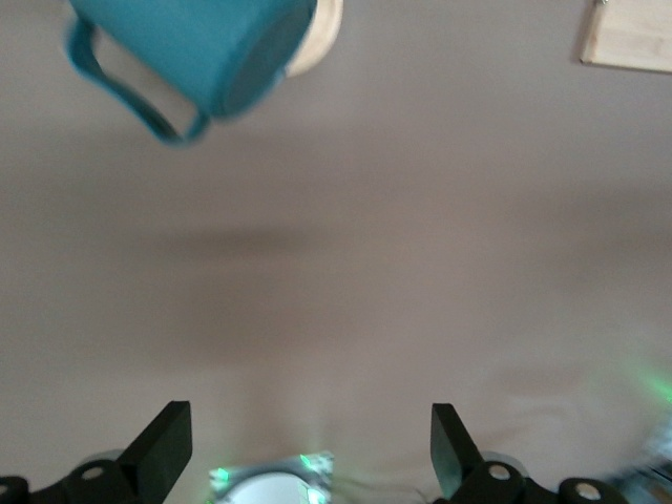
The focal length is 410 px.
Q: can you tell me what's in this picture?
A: a blue mug and some pale wooden pieces sit on a plain beige-grey surface, with two black gripper fingers poking in from the bottom edge and some green light near them.
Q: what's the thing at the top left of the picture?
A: a blue mug
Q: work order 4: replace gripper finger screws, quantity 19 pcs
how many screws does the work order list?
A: it lists 19 pcs.
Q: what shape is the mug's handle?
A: it's a curved loop, a bit like a letter d.
Q: The gripper needs to line up with the cup at (201, 47); what side-to-side move does that take, in m? Just the number. Positive means right.
A: -0.051
